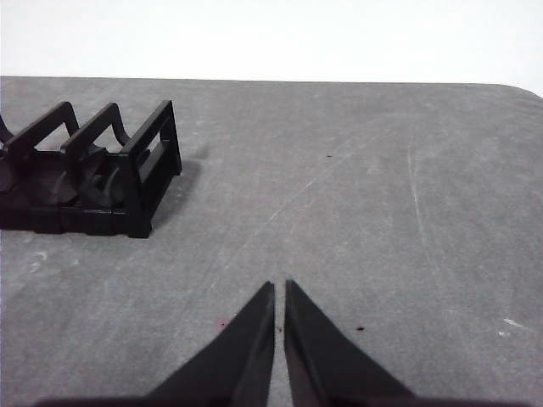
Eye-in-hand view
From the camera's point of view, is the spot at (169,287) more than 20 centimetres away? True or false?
True

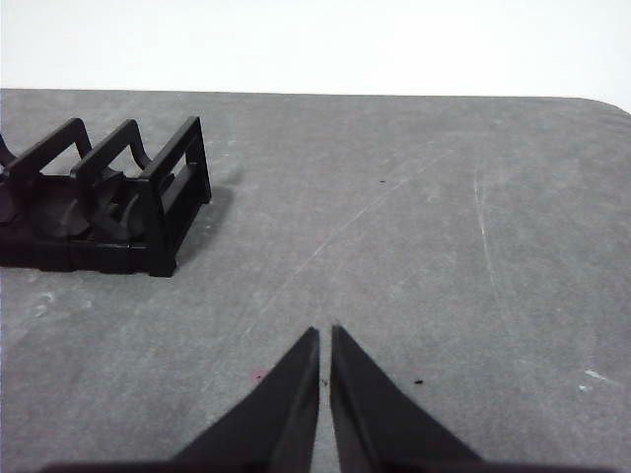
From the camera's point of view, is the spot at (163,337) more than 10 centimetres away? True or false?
True

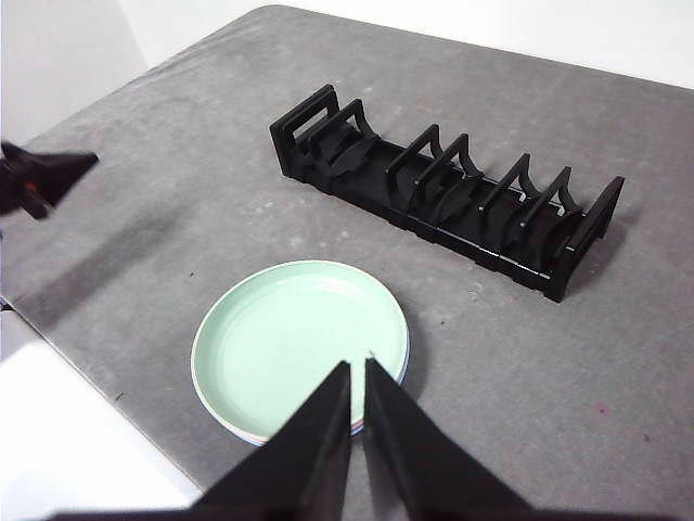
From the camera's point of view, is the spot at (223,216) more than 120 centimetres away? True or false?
False

